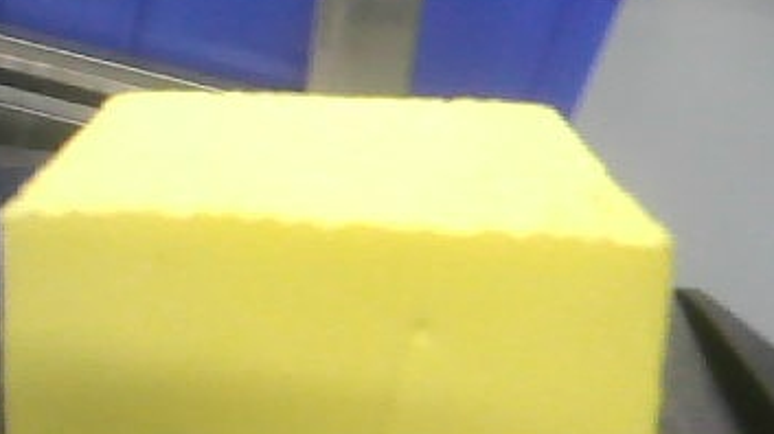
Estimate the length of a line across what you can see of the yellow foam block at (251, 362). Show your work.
Physical size ≈ 4.9 cm
Edges: (3, 362), (663, 362)
Size in the image = 663 - 3 = 660 px
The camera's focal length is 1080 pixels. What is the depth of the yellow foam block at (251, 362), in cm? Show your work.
Distance = focal length · physical size / size in the image = 1080 · 4.9 / 660 = 8.0 cm
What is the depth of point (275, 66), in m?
0.745
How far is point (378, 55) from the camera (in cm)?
66.3
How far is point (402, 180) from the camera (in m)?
0.084
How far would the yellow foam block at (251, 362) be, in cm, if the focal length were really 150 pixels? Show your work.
Distance = focal length · physical size / size in the image = 150 · 4.9 / 660 = 1.1 cm
